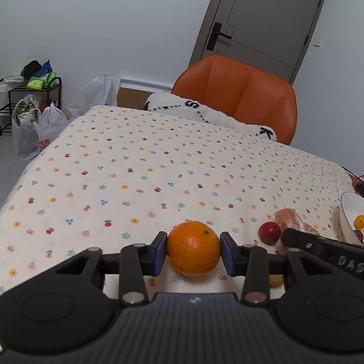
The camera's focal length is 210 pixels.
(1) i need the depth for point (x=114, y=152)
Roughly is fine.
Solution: 272 mm
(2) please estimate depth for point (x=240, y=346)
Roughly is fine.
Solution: 38 mm
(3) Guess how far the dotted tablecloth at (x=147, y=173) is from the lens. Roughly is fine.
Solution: 253 mm
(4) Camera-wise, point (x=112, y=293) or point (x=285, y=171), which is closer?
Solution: point (x=112, y=293)
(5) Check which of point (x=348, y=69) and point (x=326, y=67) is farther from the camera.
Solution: point (x=326, y=67)
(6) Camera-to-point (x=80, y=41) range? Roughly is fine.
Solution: 1185 mm
